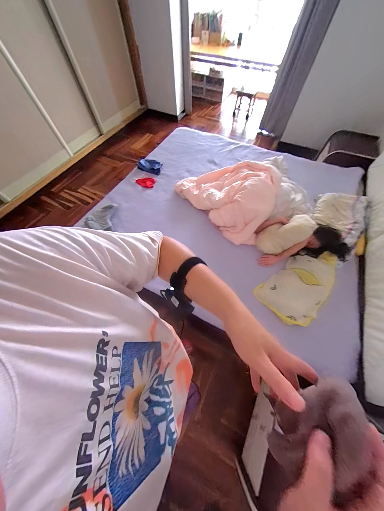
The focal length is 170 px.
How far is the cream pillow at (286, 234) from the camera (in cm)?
110.5
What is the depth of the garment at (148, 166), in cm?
170.6
